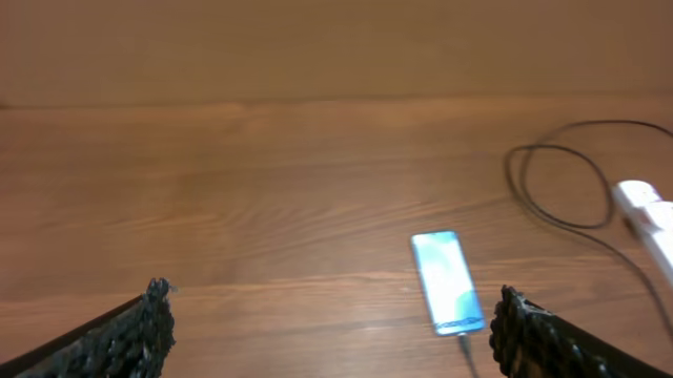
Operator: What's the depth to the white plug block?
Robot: 0.570 meters
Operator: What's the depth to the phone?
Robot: 0.519 meters
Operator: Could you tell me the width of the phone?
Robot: 0.078 meters
